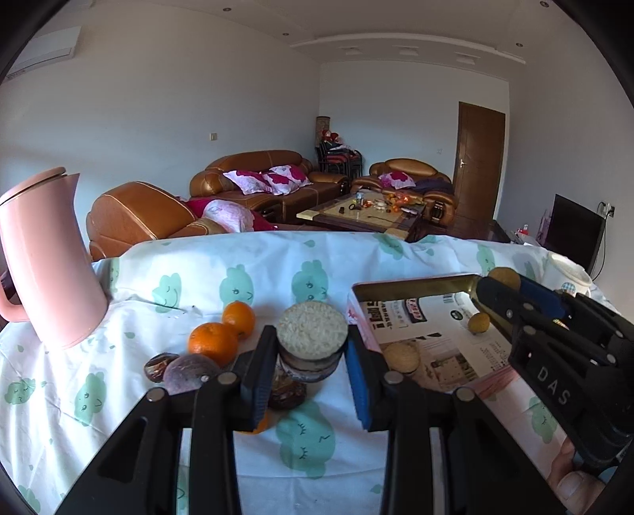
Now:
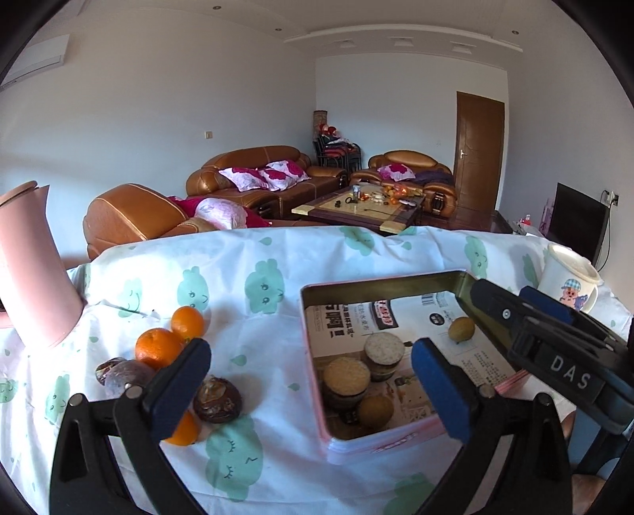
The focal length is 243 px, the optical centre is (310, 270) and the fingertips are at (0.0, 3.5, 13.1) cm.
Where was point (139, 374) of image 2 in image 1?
[207, 366]
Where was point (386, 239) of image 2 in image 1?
[412, 246]
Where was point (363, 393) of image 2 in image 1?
[415, 371]
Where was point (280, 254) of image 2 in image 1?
[323, 256]
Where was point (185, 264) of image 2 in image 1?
[229, 262]
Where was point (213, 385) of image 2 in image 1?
[283, 372]
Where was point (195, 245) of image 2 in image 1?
[239, 243]
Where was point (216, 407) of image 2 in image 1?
[288, 392]
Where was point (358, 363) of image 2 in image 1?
[408, 347]
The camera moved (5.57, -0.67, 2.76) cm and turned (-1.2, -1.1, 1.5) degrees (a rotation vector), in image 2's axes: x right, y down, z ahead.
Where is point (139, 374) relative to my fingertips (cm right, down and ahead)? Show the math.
Same point in image 1: (207, 366)
Lens distortion: too large to triangulate
Estimated depth ~ 13.2 cm
Right of the camera ~ -12.3 cm
Down from the camera ~ 7.5 cm
Offset = (right, down, depth) - fingertips = (-12.3, 7.5, 13.2) - (0.0, 3.5, 13.1) = (-12.3, 4.0, 0.1) cm
Between the fingers? no
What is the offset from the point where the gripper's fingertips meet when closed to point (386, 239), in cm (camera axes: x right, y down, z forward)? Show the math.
Same point in image 1: (412, 246)
Lens distortion: too large to triangulate
Estimated depth ~ 29.0 cm
Right of the camera ~ 9.5 cm
Down from the camera ~ -3.9 cm
Offset = (right, down, depth) - fingertips = (9.5, -3.9, 29.0) - (0.0, 3.5, 13.1) = (9.5, -7.4, 15.9) cm
Between the fingers? no
